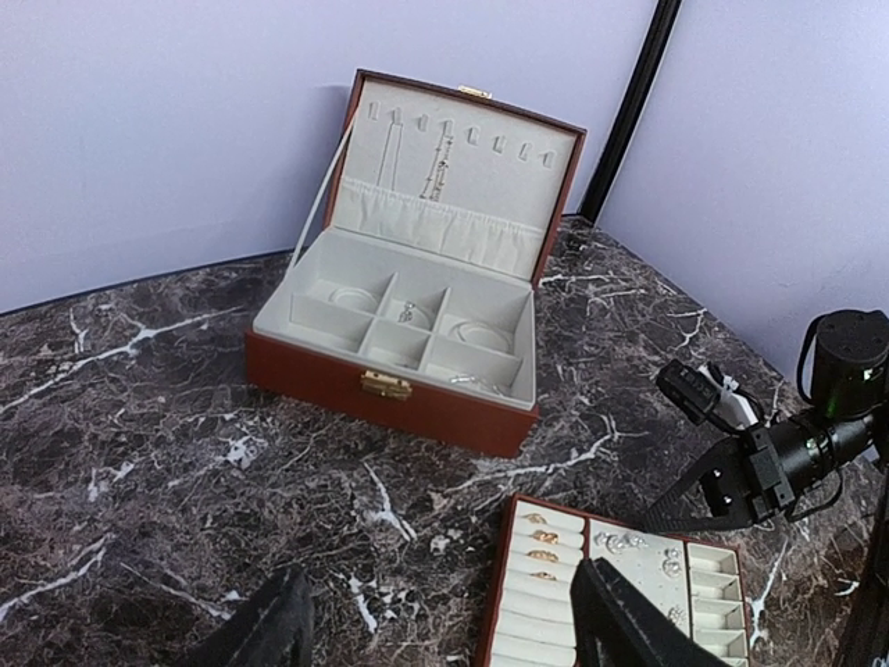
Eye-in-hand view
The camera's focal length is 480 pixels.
**left shift needed to align gripper with the jewelry box at x=396, y=325? (yes/no)**
Yes

**Does the TCP fall short of the jewelry box at x=396, y=325 after 50 cm along its heading? (yes/no)**
No

